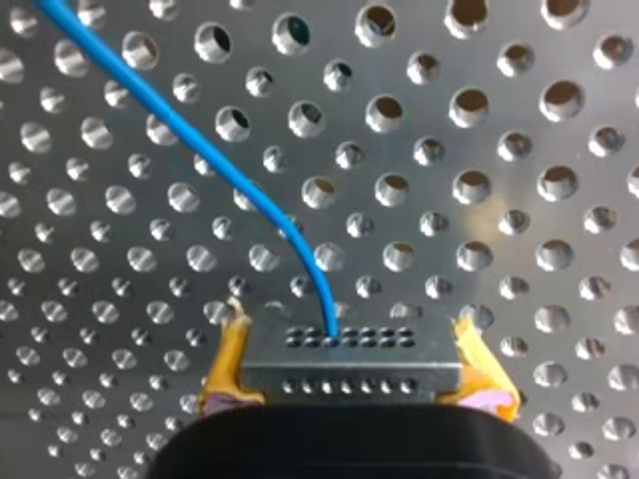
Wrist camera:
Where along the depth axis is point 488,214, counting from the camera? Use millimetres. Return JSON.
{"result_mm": 153}
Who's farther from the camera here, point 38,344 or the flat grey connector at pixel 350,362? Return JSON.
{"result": "point 38,344"}
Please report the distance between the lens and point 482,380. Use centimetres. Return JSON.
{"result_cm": 12.1}
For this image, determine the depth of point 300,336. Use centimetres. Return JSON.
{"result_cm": 13.1}
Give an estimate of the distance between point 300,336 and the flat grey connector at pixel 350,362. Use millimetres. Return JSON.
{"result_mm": 16}
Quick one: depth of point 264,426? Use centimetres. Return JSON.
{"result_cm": 8.7}
